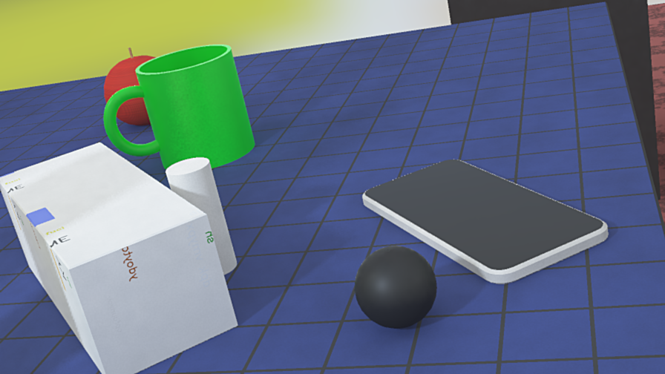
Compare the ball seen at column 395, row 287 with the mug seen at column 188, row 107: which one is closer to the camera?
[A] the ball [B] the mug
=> [A]
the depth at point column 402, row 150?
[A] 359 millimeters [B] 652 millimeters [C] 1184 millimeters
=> [B]
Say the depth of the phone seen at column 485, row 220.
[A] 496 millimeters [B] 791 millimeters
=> [A]
